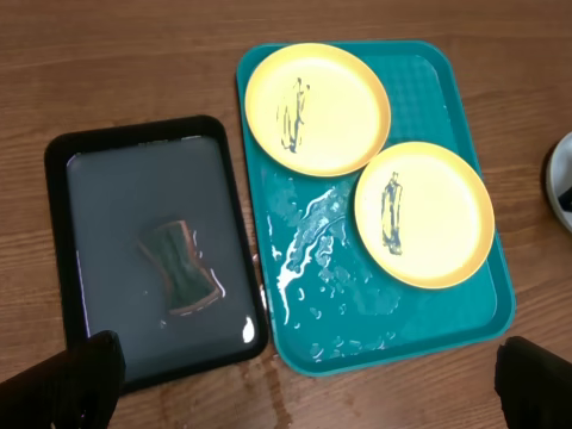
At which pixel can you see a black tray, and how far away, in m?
(120,192), 0.447 m

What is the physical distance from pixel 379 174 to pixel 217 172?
20.1cm

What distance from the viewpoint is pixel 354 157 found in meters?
0.492

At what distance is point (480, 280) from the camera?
477 millimetres

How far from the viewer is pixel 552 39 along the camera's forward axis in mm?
597

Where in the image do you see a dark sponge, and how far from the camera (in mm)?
(181,268), 433 mm

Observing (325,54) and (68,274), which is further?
(325,54)

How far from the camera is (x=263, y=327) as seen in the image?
0.428 meters

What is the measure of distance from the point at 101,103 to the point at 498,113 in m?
0.536

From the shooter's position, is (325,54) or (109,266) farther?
(325,54)

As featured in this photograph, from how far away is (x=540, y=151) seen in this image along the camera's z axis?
21.21 inches

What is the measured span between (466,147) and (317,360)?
340 millimetres

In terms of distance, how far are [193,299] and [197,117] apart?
8.24 inches

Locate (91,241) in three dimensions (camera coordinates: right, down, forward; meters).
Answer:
(-0.210, 0.029, 0.430)

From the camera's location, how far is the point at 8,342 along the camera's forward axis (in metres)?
0.400

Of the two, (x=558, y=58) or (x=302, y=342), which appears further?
(x=558, y=58)

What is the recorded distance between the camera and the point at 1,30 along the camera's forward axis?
0.485m

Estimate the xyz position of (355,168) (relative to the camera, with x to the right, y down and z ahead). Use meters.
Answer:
(0.087, -0.057, 0.478)

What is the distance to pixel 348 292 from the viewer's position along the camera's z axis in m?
0.453
